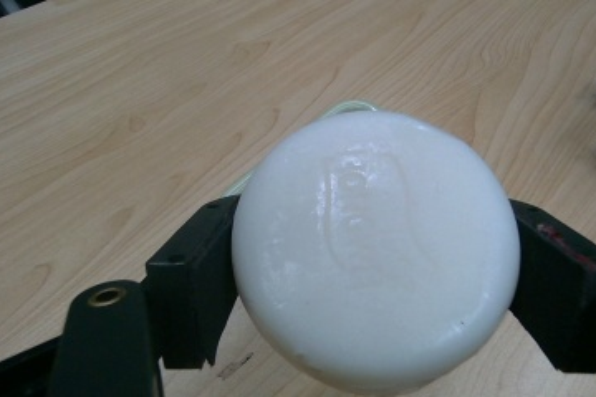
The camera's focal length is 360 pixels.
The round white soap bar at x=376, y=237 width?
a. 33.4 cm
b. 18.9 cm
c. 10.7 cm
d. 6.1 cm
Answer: d. 6.1 cm
